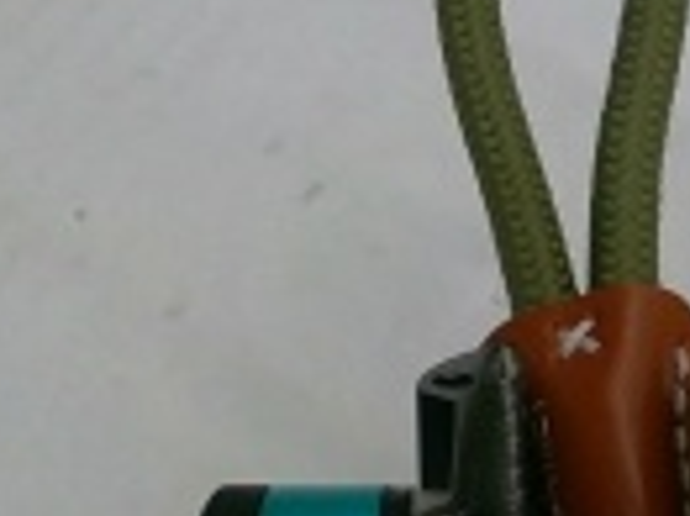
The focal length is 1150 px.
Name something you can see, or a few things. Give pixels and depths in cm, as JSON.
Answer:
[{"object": "key fob", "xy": [618, 508], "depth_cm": 9.2}]

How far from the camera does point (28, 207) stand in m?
0.230

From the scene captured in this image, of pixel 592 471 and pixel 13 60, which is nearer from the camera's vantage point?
pixel 592 471

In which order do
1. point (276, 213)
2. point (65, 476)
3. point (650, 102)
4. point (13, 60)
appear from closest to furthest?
point (650, 102) < point (65, 476) < point (276, 213) < point (13, 60)

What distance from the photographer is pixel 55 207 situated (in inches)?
8.99

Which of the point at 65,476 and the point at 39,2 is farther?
the point at 39,2

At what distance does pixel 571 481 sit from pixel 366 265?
0.112 m

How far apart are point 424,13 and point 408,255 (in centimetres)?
6.0

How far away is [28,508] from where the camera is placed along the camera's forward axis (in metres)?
0.190

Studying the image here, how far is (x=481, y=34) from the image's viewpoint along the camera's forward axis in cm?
12.3

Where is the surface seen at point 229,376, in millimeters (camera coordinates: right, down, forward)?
(-19, 20, 197)

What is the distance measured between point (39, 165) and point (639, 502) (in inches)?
6.72

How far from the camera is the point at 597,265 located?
11.0cm

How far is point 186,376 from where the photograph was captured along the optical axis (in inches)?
7.81

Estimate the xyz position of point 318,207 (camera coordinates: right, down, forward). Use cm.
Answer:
(-0.4, -0.9, 21.4)

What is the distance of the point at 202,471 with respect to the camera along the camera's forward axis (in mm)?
187

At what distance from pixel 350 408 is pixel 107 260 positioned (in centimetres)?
5.8

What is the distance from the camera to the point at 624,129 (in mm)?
113
